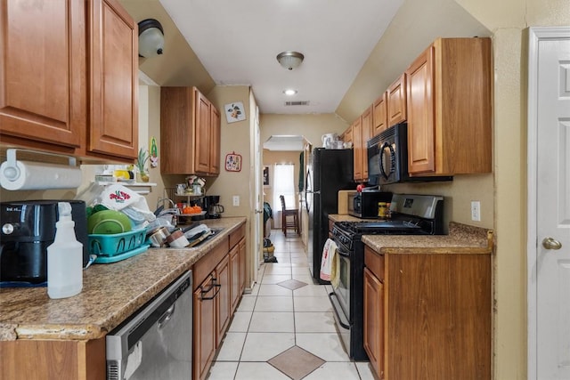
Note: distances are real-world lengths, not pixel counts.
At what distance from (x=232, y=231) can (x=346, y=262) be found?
0.99 meters

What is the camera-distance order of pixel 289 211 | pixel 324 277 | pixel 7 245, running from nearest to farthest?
1. pixel 7 245
2. pixel 324 277
3. pixel 289 211

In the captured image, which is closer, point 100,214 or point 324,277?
point 100,214

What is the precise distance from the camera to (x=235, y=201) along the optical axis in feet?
11.2

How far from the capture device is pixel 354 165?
3.64 metres

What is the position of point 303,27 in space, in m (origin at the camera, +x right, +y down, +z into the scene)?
(0.14, -1.27, 2.25)

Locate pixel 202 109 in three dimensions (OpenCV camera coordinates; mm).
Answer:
(-812, -790, 2840)

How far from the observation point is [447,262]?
1.58 m

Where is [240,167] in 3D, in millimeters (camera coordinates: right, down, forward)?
(-523, -264, 3420)

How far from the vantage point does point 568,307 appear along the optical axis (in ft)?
4.97

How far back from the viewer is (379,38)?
2389 millimetres

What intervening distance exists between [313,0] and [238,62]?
1119 millimetres

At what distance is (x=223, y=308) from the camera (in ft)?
7.06

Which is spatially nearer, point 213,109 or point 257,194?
point 213,109

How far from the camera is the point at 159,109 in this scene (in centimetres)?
265

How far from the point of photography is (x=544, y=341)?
1.52m

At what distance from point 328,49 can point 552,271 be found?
2.26 meters

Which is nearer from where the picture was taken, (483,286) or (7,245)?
(7,245)

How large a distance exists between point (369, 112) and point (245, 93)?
4.73 ft

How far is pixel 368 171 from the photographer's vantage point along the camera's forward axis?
9.30 ft

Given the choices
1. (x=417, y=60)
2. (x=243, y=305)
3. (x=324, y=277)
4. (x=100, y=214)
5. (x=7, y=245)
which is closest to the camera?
(x=7, y=245)

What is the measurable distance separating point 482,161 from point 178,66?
247cm

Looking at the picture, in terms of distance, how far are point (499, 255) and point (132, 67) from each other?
2.16m
